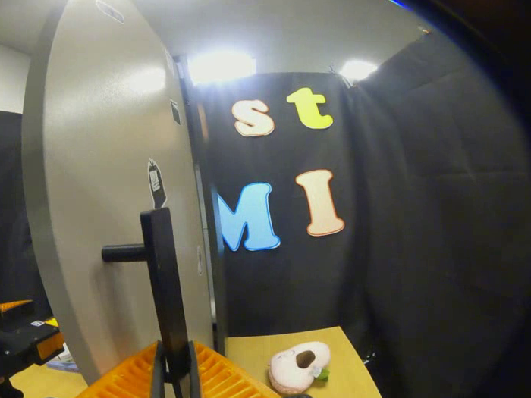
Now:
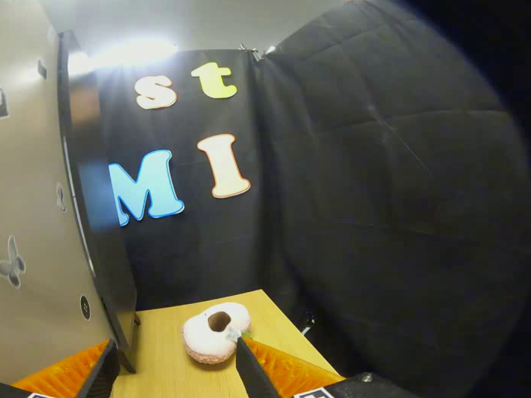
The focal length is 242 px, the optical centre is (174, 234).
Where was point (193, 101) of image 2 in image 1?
[291, 131]
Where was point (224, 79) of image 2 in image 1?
[320, 107]
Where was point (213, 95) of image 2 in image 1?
[310, 125]
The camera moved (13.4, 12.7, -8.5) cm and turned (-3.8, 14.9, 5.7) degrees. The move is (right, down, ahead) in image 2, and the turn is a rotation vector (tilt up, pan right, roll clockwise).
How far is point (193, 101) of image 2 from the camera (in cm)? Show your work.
In image 1: (291, 131)
Lens distortion: too large to triangulate
Estimated depth ≈ 96.9 cm
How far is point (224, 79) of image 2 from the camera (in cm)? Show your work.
In image 1: (320, 107)
Lens distortion: too large to triangulate
Estimated depth ≈ 95.4 cm
